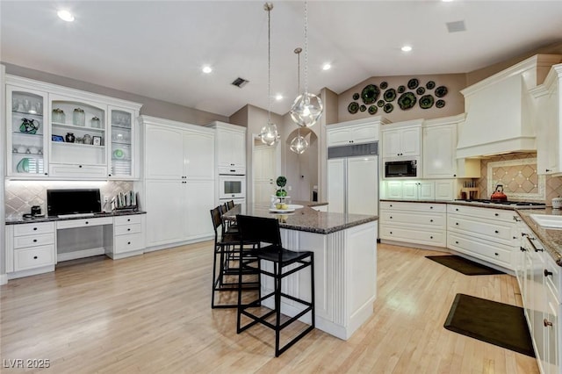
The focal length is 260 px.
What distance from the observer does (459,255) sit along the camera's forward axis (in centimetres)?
423

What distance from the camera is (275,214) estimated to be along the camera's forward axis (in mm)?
2650

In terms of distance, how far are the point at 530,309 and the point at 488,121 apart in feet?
9.53

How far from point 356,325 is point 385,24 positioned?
3811mm

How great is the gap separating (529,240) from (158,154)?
505cm

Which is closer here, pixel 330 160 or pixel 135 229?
pixel 135 229

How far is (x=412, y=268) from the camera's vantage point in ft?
12.1

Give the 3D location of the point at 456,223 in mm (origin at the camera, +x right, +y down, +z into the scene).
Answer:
(2863, 596, 4191)

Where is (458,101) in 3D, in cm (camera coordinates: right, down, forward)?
(336, -162, 484)

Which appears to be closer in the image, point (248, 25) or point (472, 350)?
point (472, 350)

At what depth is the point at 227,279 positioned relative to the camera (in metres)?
3.28

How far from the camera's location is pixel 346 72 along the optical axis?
538 cm

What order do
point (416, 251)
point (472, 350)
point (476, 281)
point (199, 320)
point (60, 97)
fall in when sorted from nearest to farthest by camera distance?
point (472, 350), point (199, 320), point (476, 281), point (60, 97), point (416, 251)

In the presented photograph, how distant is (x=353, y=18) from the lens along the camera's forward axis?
3.58 metres

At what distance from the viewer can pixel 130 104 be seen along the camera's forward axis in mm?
4465

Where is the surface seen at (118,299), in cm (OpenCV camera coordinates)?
(-172, 120, 273)

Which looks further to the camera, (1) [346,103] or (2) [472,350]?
(1) [346,103]

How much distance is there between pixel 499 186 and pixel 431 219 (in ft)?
3.59

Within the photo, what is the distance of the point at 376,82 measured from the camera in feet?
18.8

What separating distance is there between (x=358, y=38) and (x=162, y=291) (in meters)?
4.55

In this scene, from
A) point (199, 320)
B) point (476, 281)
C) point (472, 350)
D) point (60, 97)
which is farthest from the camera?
point (60, 97)

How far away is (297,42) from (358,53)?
1.19 meters

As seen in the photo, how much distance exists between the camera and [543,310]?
4.68 feet
